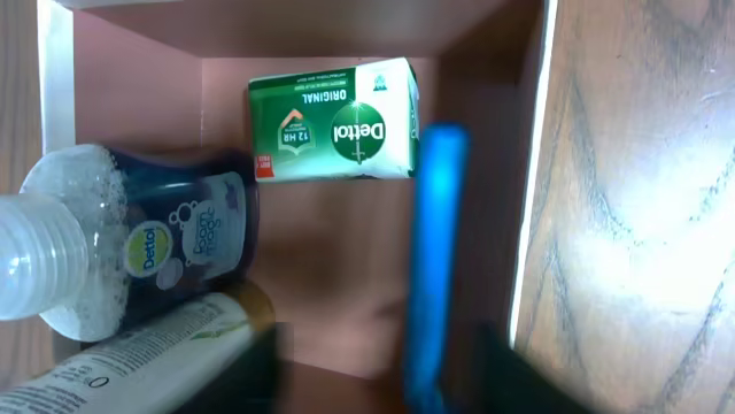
> In this frame rotated by 180 degrees, is the green packet at [333, 116] to the right or left of the bottle at [129, 225]? Format: JSON
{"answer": "left"}
> Someone faces the lens and wants the bottle at [129, 225]. Starting from the green packet at [333, 116], which way should they reach, their left or right? Format: JSON
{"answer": "right"}
